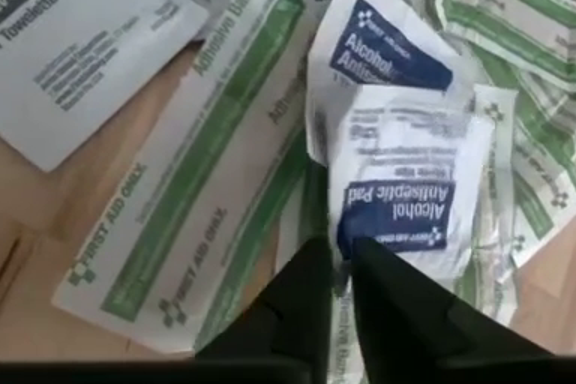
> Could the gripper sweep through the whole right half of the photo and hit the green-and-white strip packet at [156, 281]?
no
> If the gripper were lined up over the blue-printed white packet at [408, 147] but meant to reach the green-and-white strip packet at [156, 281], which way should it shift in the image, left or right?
left
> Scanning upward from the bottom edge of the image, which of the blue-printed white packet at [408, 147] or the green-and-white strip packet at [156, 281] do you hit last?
the blue-printed white packet
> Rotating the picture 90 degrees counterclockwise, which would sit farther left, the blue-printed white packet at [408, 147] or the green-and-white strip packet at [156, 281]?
the blue-printed white packet
